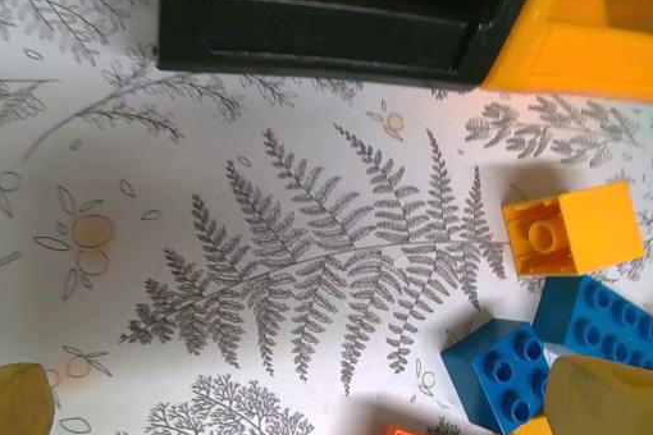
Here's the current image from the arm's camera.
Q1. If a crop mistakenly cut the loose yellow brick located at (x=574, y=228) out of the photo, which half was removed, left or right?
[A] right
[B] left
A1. A

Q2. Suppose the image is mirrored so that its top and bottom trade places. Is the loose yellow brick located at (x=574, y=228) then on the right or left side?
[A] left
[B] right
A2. B

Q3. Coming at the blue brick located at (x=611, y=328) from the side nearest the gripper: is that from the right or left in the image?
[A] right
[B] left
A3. B

